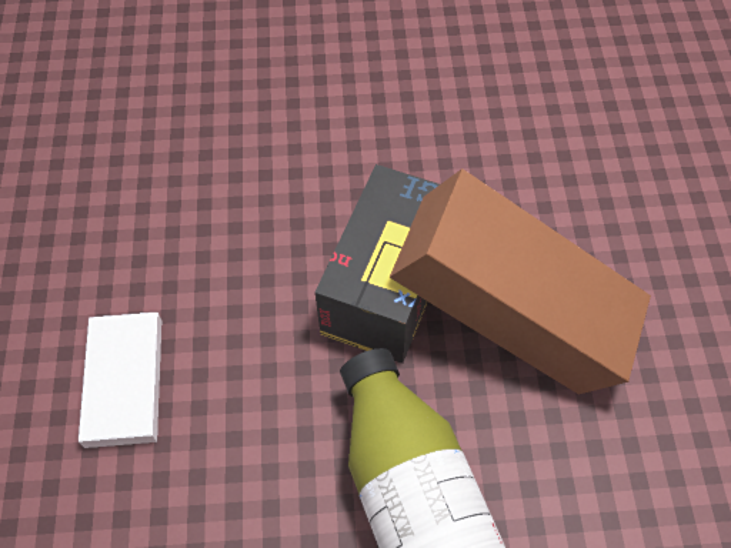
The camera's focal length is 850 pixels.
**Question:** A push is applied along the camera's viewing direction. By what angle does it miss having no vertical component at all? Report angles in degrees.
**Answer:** 61 degrees

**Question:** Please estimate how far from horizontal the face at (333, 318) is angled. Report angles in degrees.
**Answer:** 90 degrees

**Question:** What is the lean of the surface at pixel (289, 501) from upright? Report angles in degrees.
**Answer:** 90 degrees

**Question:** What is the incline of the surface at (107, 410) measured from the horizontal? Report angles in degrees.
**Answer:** 0 degrees

